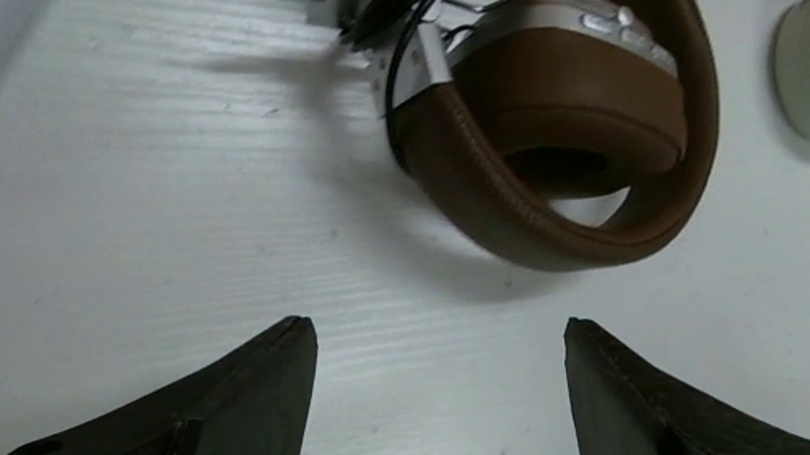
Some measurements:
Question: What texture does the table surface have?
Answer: Faint streaks like wood grain

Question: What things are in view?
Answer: Brown headphones, a black cable, a pale round object, gripper fingers

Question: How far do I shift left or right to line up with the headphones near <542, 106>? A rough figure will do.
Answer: Right 0.03 m

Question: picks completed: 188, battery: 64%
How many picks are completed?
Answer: 188 picks have been completed.

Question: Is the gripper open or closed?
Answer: Open

